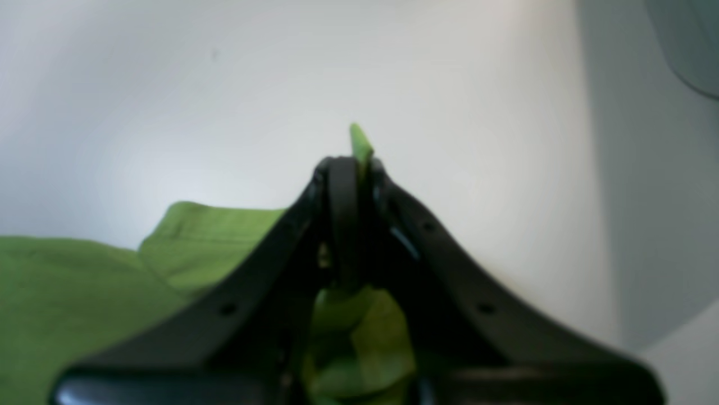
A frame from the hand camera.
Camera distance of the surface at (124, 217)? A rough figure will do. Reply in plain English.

Relative to the camera, the surface at (124, 217) sits at a depth of 19 cm.

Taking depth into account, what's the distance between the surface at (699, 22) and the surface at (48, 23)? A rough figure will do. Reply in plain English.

The actual distance between the surface at (699, 22) and the surface at (48, 23) is close to 57 cm.

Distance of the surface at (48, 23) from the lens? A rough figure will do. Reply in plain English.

Looking through the camera, the surface at (48, 23) is about 27 cm away.

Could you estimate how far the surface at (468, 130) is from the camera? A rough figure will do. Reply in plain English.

Measured from the camera, the surface at (468, 130) is 22 cm away.

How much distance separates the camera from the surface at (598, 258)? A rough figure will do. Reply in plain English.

The depth of the surface at (598, 258) is 18 cm.

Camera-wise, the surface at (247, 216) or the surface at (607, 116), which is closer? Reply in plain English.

Looking at the surface at (247, 216) and the surface at (607, 116), the camera sits closer to the surface at (247, 216).

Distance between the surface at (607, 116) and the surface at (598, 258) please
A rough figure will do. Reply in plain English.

The estimated distance from the surface at (598, 258) to the surface at (607, 116) is 11 cm.

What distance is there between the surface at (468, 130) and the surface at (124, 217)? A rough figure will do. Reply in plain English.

The direct distance between the surface at (468, 130) and the surface at (124, 217) works out to 23 cm.

